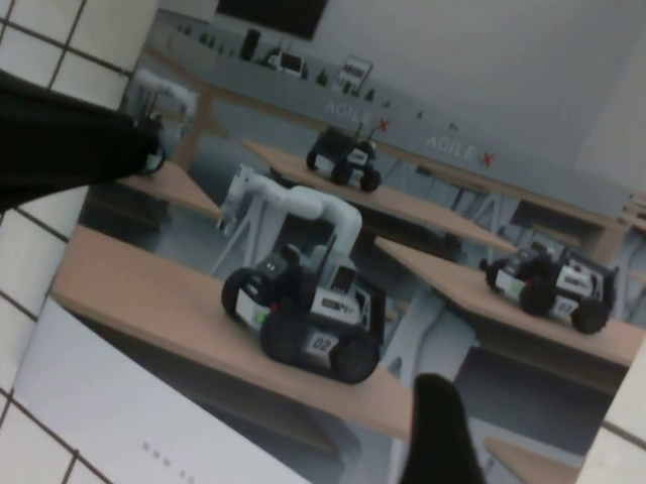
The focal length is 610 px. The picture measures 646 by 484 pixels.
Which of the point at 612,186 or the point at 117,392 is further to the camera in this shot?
the point at 117,392

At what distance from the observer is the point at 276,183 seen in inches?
8.67

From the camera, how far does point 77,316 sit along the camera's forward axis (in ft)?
0.85

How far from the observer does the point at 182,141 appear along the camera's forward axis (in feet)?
0.79

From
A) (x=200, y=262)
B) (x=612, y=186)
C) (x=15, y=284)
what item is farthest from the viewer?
(x=15, y=284)

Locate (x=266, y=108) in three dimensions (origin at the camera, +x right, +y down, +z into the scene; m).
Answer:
(-0.020, -0.054, 0.225)

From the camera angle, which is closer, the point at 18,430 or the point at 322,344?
the point at 322,344

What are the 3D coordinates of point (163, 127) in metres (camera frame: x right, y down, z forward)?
(-0.063, -0.051, 0.244)

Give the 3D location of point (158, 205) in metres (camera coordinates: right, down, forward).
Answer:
(-0.064, -0.020, 0.243)

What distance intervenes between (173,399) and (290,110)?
11.9 centimetres

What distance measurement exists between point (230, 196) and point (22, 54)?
15.1cm

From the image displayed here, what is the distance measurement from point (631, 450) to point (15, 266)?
0.866ft

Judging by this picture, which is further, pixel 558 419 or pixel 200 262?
pixel 200 262

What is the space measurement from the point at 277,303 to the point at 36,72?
0.581 feet

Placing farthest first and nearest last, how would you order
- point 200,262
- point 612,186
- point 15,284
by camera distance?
point 15,284 → point 200,262 → point 612,186

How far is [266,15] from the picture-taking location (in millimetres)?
229

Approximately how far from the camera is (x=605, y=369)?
0.18m

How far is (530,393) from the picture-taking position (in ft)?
0.62

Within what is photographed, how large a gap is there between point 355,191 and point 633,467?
0.12 metres

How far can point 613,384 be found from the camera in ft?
0.59

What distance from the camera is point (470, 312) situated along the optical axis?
0.19 m

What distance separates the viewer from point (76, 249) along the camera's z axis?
0.26 m

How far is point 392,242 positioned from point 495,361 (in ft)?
0.16
